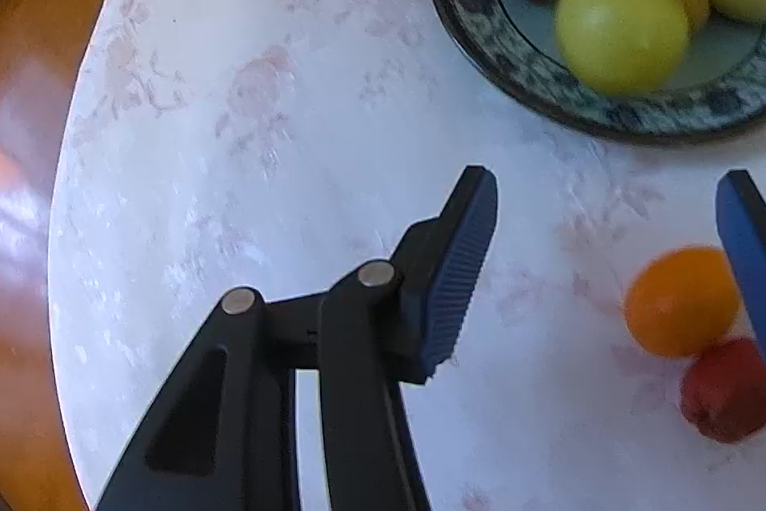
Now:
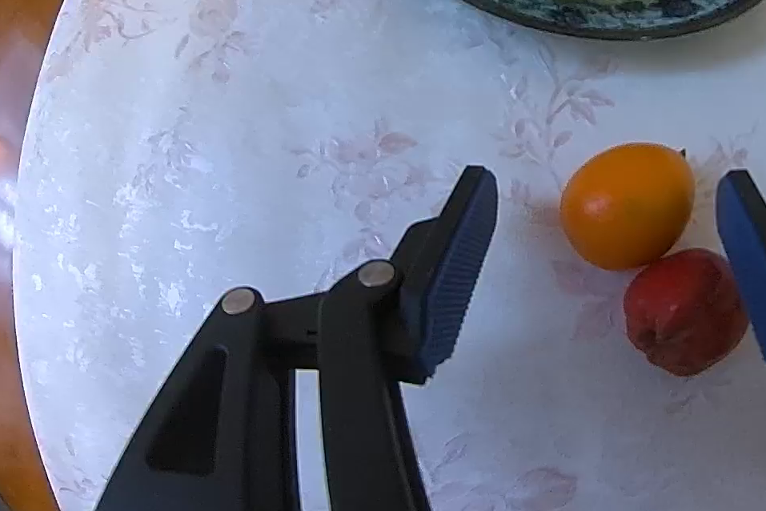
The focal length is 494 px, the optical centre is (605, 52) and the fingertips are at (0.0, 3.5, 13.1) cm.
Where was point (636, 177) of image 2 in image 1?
[696, 281]
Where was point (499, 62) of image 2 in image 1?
[555, 158]
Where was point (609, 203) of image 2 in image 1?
[673, 305]
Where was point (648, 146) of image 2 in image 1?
[704, 250]
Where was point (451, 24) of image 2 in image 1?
[504, 116]
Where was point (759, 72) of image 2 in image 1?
out of view
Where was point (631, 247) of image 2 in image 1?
[689, 341]
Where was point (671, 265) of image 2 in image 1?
[722, 353]
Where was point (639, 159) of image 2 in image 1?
[698, 264]
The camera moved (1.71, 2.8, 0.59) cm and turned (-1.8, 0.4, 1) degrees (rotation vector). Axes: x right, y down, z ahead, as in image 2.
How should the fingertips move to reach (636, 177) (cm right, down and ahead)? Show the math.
Match in image 1: (696, 281)
Lens distortion: too large to triangulate
Estimated depth ≈ 12.0 cm
Right of the camera = (x - centre x) × depth / focal length = (636 - 605) × 12.0 / 494 = 0.8 cm
Down from the camera = (y - centre y) × depth / focal length = (177 - 52) × 12.0 / 494 = 3.0 cm
Offset = (right, down, depth) - fingertips = (0.8, 3.0, 12.0) - (0.0, 3.5, 13.1) = (0.8, -0.5, -1.1) cm
Between the fingers? yes
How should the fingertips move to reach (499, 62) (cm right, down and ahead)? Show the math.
Match in image 1: (555, 158)
Lens distortion: small
Without the rotation = (555, 158) rotated by (1.8, -0.4, -1) degrees = (554, 143)
Shift in y = 143 - 62 = 81 px
Pixels from centre = 143 - 52 = 91 px
Depth = (focal length × move down - pixels from centre × move ahead) / shift = (494 × 2.8 - 91 × 0.59) / 81 = (1383.2 - 53.69) / 81 = 1329.51 / 81 = 16.4 cm
Right of the camera = (x - centre x) × depth / focal length = (499 - 605) × 16.4 / 494 = -3.5 cm
Down from the camera = (y - centre y) × depth / focal length = (62 - 52) × 16.4 / 494 = 0.3 cm
Offset = (right, down, depth) - fingertips = (-3.5, 0.3, 16.4) - (0.0, 3.5, 13.1) = (-3.5, -3.2, 3.3) cm
Between the fingers? no
